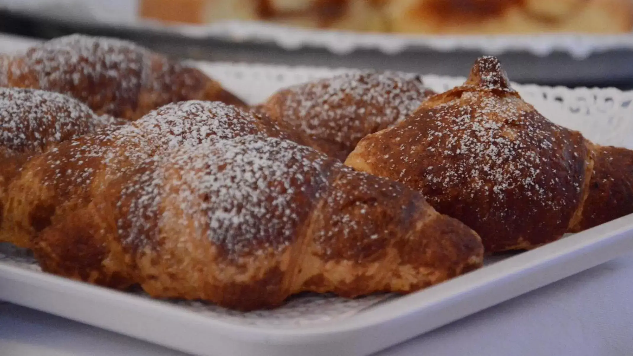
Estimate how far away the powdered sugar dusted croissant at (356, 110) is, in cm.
56.1
